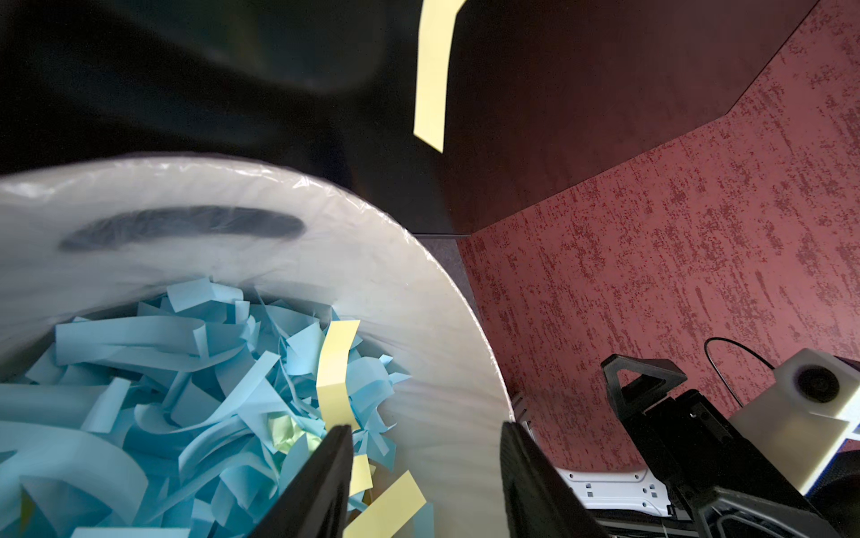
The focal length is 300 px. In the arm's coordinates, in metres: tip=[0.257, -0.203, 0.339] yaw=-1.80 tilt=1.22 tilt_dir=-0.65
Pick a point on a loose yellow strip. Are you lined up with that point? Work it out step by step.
Loose yellow strip: at (336, 367)
Spot straight below the gripper: (276, 449)
Offset right in the image: about 0.025 m
Offset up in the image: about 0.043 m
Image right, in the arm's axes = (cos(yaw), sin(yaw)) = (cos(-1.80), sin(-1.80)) = (-0.227, -0.974)
Image up, in the arm's axes = (-sin(yaw), cos(yaw)) = (0.974, -0.227)
Move = offset right * image right + offset up * image up = 0.025 * (-0.227, -0.974) + 0.043 * (0.974, -0.227) = (0.036, -0.034) m
Target = tip + move = (0.257, -0.203) + (0.036, -0.034) = (0.293, -0.237) m
Distance to move = sqrt(0.036^2 + (-0.034)^2) = 0.050 m
Lined up (within 0.02 m)? 0.050 >= 0.02, so no
